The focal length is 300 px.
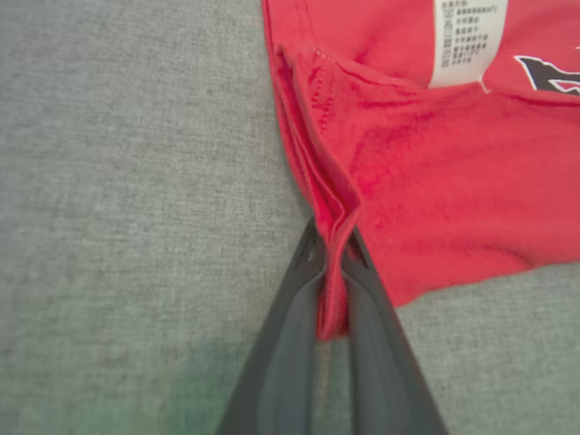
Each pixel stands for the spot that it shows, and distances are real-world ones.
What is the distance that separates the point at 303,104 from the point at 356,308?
0.216 ft

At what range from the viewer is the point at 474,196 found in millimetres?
100

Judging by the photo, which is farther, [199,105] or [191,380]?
[199,105]

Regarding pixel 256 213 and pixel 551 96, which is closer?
pixel 256 213

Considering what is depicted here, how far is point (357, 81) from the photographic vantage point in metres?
0.102

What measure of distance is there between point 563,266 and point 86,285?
153 mm

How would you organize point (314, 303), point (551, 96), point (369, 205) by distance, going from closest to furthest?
point (314, 303) → point (369, 205) → point (551, 96)

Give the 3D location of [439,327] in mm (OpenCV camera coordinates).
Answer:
(45, 33, 85)

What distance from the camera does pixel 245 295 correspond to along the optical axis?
0.268ft

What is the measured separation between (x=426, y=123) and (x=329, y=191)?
5.0 centimetres

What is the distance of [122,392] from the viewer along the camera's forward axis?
72 mm

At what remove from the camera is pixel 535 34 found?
0.455ft

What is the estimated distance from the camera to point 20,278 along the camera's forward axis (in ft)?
0.253

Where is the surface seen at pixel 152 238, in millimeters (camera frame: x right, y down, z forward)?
(-37, 5, 84)

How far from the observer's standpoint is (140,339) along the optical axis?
0.076 metres

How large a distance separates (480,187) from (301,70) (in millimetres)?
77

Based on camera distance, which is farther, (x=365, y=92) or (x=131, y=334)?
(x=365, y=92)

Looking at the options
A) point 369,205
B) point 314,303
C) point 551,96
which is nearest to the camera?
point 314,303

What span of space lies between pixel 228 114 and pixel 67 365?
3.15 inches

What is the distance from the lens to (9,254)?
0.258 ft

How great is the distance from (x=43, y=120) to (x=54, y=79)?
16 millimetres

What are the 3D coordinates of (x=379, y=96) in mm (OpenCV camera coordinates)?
(32, -44, 103)

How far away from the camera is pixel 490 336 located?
0.085 meters
